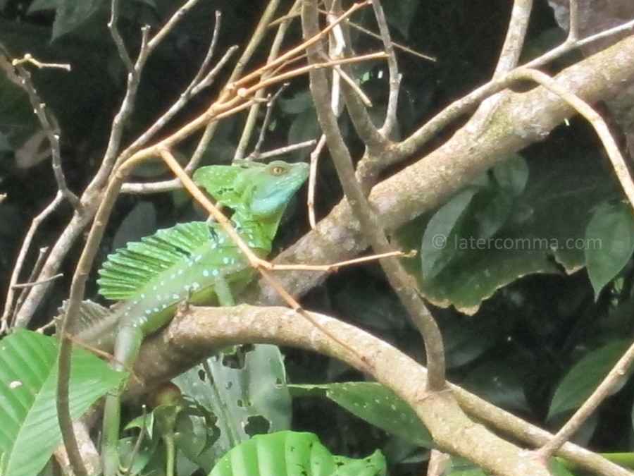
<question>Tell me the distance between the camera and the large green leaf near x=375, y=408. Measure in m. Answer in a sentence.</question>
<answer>In this image, the depth of the large green leaf near x=375, y=408 is roughly 1.102 m.</answer>
